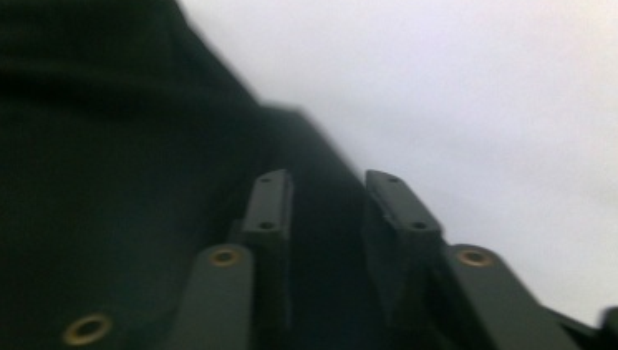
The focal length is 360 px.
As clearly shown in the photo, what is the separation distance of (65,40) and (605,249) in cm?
27.4

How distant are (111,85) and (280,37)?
9.1 cm

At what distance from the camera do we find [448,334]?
65 mm

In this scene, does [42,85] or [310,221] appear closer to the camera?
[310,221]

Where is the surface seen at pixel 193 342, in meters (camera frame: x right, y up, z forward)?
(-0.017, -0.024, 0.050)

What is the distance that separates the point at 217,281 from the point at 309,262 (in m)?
0.058

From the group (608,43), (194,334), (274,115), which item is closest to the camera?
(194,334)

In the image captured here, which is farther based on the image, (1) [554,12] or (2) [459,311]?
(1) [554,12]

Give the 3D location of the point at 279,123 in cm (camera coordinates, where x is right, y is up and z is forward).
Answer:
(-1.4, 2.3, 16.5)

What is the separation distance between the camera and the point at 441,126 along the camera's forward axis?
171 mm

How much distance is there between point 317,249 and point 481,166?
89 mm

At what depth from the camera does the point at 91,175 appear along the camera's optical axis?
0.152 m

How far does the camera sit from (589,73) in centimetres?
19.4

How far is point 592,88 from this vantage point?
189 mm

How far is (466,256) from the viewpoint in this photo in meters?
0.070

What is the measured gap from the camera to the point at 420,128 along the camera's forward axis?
17.0cm

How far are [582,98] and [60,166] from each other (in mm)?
252

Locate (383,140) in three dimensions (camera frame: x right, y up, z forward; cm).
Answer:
(3.4, 1.6, 16.6)

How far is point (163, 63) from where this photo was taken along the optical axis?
0.188 m

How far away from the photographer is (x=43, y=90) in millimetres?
175

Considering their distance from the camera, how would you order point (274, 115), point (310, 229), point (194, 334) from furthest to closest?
point (274, 115)
point (310, 229)
point (194, 334)

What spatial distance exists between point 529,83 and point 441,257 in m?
0.159

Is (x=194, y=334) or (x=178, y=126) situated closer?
(x=194, y=334)
